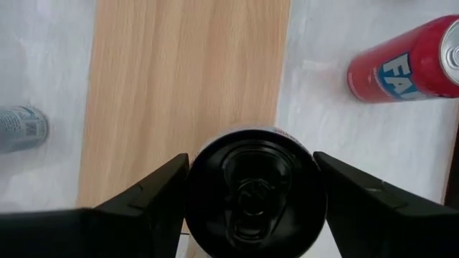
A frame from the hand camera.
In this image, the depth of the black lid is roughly 3.4 inches.
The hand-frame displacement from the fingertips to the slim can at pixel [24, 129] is 9.1 inches to the left, 1.3 inches down and 5.3 inches forward.
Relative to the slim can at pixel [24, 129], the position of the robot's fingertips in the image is lower.
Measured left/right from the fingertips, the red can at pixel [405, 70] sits 5.4 inches to the right.
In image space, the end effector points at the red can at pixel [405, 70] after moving up.
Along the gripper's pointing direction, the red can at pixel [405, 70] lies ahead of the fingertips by 4.1 inches.
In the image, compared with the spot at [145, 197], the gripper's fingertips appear higher.
